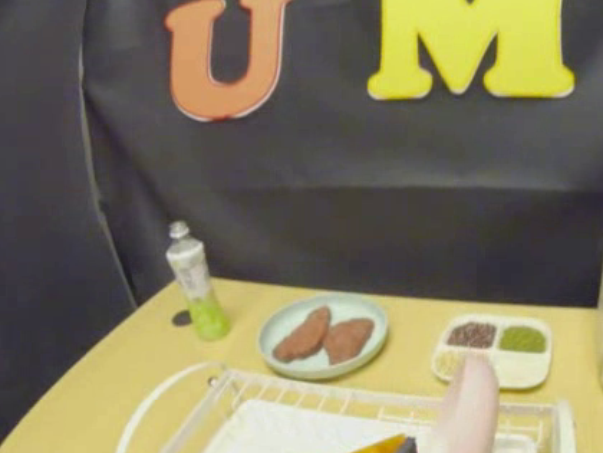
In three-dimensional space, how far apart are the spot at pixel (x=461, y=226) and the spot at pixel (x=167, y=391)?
About 0.575 m
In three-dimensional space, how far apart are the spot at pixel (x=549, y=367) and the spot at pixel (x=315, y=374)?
About 0.306 m
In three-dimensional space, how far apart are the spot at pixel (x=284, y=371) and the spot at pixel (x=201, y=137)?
About 0.569 m
